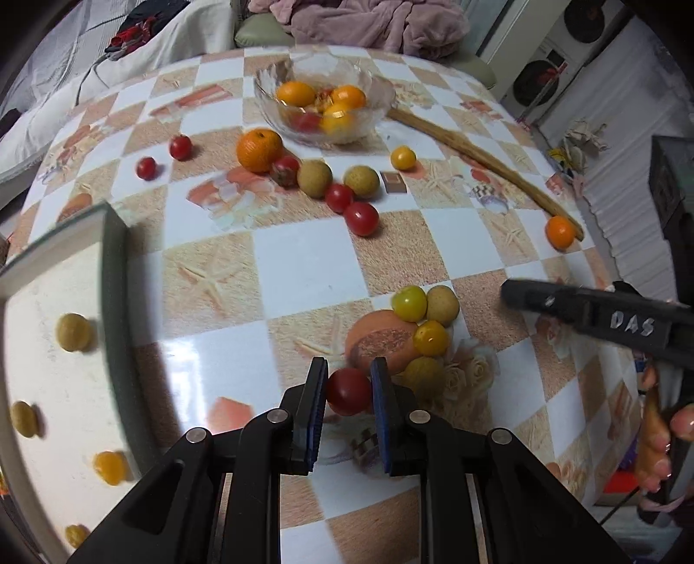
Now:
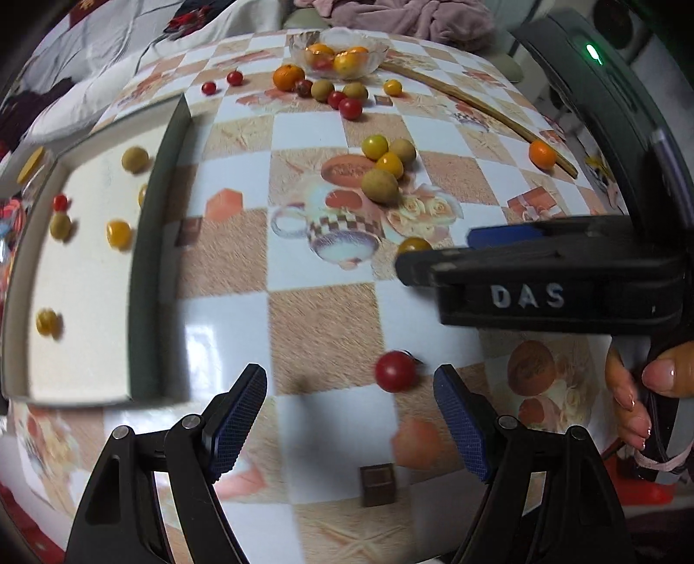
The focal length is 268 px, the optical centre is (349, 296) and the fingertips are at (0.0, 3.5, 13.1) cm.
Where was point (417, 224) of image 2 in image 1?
[460, 404]
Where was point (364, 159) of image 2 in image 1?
[394, 319]
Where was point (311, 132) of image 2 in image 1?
[314, 270]
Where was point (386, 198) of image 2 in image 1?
[431, 386]
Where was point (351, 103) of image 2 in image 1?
[364, 213]
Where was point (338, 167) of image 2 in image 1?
[366, 343]
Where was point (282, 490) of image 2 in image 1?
out of view
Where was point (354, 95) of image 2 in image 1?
[363, 191]
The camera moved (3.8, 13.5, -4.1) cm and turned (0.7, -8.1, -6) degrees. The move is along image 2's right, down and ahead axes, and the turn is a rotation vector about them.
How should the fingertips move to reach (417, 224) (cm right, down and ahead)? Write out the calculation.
Match in image 1: (460, 404)
Lens distortion: too large to triangulate
Depth by eye ~ 18.7 cm
Right of the camera ~ 5.0 cm
Down from the camera ~ -5.3 cm
From the fingertips = (right, down, depth) - fingertips = (5.0, -5.3, 18.7) - (0.0, 3.5, 13.1) = (5.0, -8.8, 5.6) cm
Between the fingers? no
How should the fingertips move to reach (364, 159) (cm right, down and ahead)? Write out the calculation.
Match in image 1: (394, 319)
Lens distortion: too large to triangulate
Depth by eye ~ 20.4 cm
Right of the camera ~ 1.2 cm
Down from the camera ~ -11.5 cm
From the fingertips = (right, down, depth) - fingertips = (1.2, -11.5, 20.4) - (0.0, 3.5, 13.1) = (1.2, -15.0, 7.3) cm
Between the fingers? no
